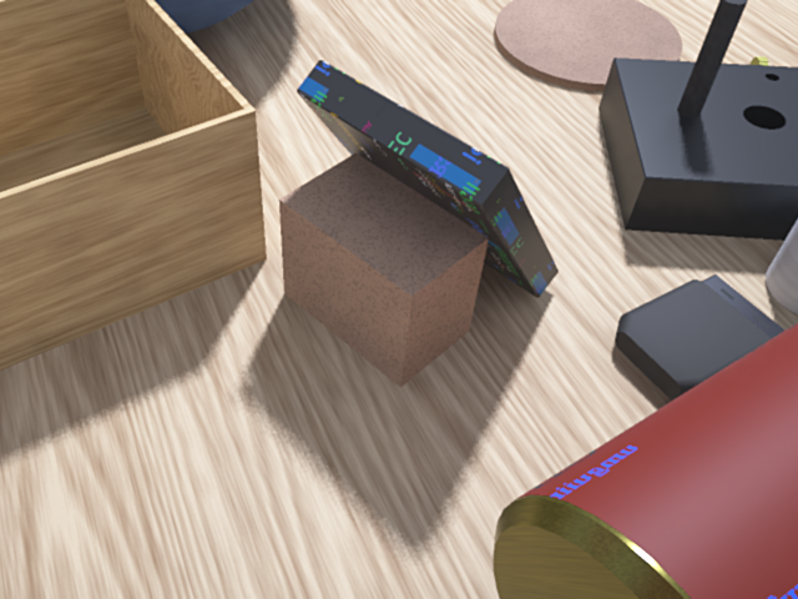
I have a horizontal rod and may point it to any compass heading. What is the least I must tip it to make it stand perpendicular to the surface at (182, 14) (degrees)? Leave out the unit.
37
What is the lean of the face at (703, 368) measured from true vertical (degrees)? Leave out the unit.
89
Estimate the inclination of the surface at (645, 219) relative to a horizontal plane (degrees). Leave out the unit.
90
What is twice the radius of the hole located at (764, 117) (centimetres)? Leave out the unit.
1.5
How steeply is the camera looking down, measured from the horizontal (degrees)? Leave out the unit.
48
